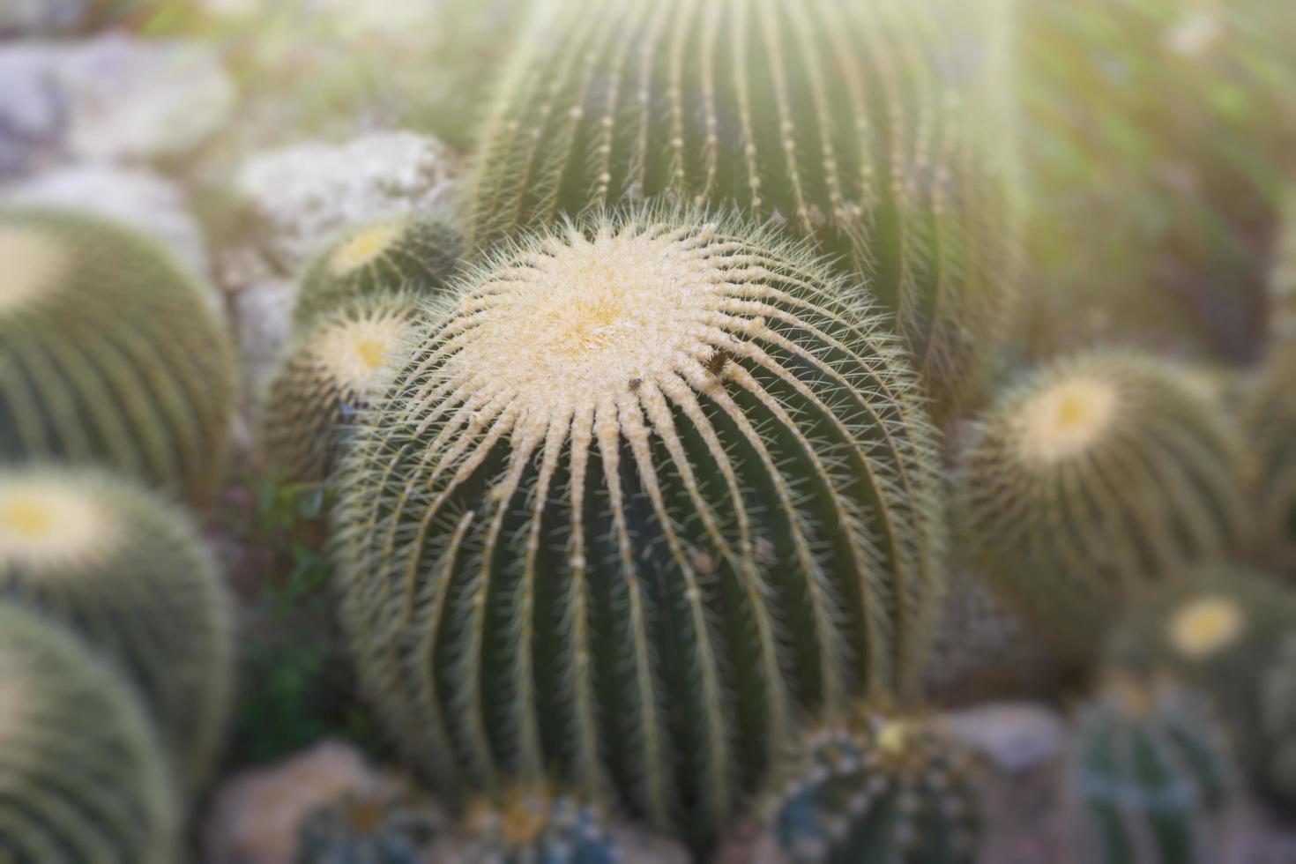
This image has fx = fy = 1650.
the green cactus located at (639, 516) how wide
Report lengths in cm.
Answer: 37.0 cm
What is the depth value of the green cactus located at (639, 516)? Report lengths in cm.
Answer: 95.5 cm
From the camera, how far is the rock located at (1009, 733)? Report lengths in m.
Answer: 1.397 m
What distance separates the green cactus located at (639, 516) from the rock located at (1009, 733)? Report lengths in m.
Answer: 0.579 m
